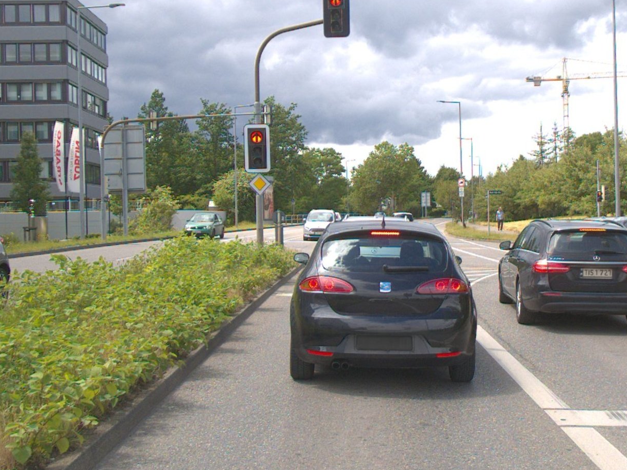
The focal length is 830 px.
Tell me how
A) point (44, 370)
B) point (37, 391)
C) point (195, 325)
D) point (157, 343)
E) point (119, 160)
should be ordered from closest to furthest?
point (44, 370)
point (37, 391)
point (157, 343)
point (195, 325)
point (119, 160)

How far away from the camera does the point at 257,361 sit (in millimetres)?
8872

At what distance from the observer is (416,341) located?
7.14 meters

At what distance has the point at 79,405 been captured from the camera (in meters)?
4.96

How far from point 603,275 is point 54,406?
746 centimetres

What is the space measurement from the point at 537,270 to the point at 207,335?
14.6 ft

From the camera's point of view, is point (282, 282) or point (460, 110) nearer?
point (282, 282)

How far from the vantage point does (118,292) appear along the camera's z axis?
1060 centimetres

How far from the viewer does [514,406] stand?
684 centimetres

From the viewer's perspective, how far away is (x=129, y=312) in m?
8.80

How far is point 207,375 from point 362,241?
85.3 inches

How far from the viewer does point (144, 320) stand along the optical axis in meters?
7.95

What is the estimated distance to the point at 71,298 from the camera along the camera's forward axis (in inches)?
365

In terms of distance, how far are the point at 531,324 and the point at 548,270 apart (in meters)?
1.10

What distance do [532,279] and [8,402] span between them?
300 inches

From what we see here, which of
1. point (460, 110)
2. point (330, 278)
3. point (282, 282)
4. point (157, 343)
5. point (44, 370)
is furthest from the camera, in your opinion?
point (460, 110)

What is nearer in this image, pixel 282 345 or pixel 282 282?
pixel 282 345

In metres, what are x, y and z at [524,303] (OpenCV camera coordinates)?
(3.06, 0.95, 11.92)

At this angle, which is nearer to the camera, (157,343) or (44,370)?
(44,370)

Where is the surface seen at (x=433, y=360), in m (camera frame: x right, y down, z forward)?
(1.04, 1.03, 7.15)

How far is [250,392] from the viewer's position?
7.11 metres

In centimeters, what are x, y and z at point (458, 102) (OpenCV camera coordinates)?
(1201, -1046, 6813)

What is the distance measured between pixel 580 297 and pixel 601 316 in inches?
24.7
